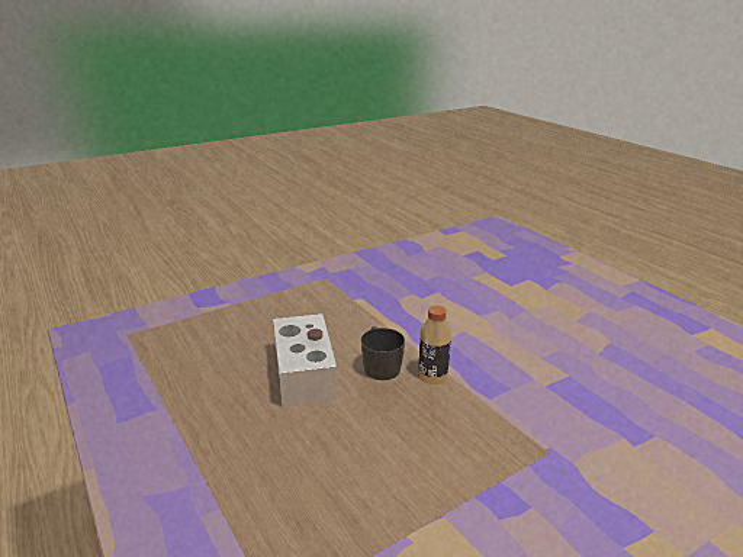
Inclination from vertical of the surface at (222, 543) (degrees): 90°
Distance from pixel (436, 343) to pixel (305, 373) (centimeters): 21.9 centimeters
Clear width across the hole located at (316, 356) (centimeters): 3.3 centimeters
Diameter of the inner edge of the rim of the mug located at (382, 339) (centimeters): 7.4 centimeters
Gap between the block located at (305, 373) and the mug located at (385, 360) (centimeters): 5.3 centimeters
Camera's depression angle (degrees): 27°
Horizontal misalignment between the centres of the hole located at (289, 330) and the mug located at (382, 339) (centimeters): 16.4 centimeters
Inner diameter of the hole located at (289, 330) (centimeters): 3.9 centimeters
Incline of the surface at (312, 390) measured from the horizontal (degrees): 90°
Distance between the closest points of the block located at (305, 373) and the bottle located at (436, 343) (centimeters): 14.8 centimeters
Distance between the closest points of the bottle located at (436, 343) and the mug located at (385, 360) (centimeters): 2.6 centimeters
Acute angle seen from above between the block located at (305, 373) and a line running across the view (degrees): 78°
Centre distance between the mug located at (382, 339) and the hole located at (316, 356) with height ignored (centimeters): 12.5 centimeters
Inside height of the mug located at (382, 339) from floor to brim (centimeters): 5.8 centimeters
